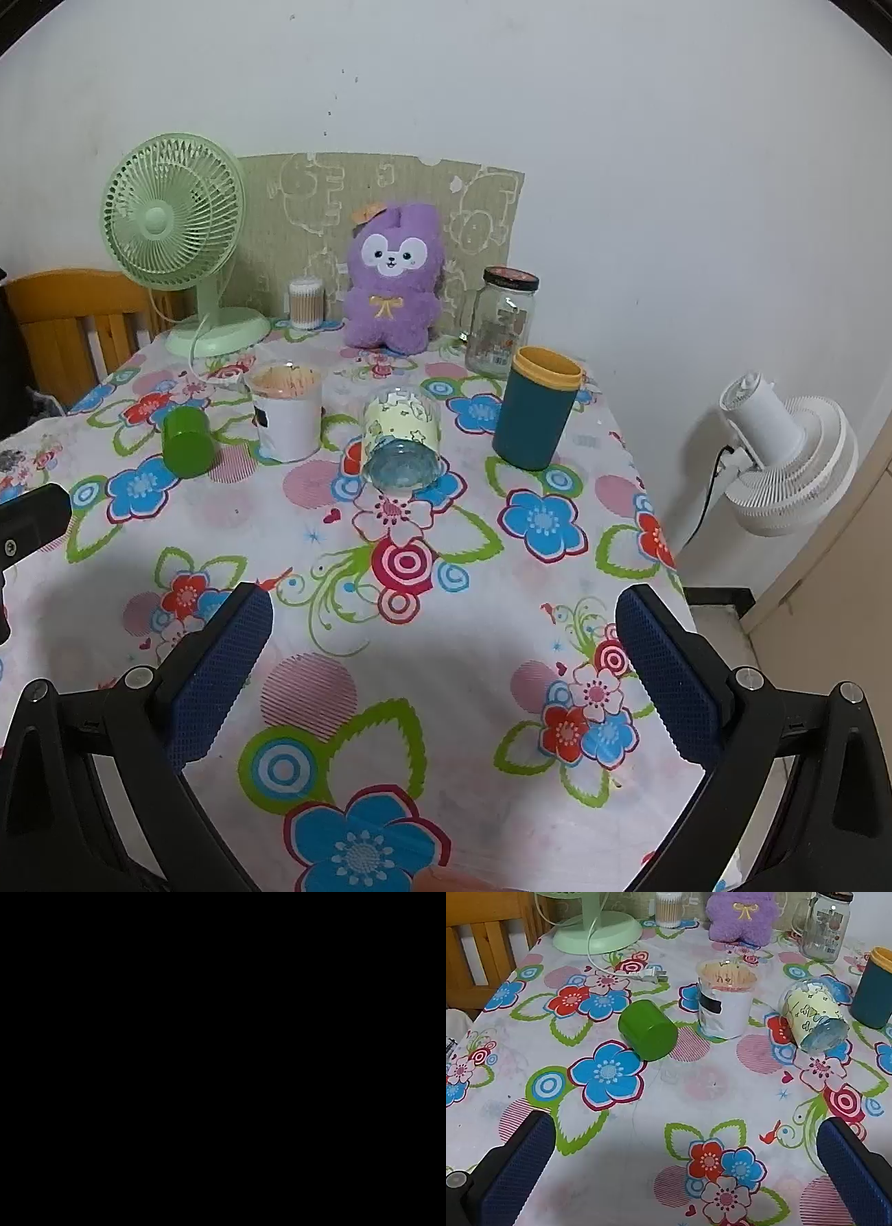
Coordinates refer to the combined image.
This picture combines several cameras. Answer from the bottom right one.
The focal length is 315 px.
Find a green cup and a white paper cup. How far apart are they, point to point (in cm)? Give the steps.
Green cup: at (648, 1029), depth ≈ 31.2 cm
White paper cup: at (724, 1000), depth ≈ 34.2 cm
Difference in the image plane ≈ 8.6 cm
Depth difference = 34.2 - 31.2 = 3.0 cm
Total distance = sqrt(difference in the image plane^2 + depth difference^2) = sqrt(8.6^2 + 3.0^2) = 9.1 cm
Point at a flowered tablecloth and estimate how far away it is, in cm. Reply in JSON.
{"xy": [630, 1128], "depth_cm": 27.6}
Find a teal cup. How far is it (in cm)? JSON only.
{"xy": [883, 986], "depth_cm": 36.3}
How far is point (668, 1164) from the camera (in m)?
0.25
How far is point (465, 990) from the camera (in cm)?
74.1
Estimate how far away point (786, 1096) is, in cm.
31.1
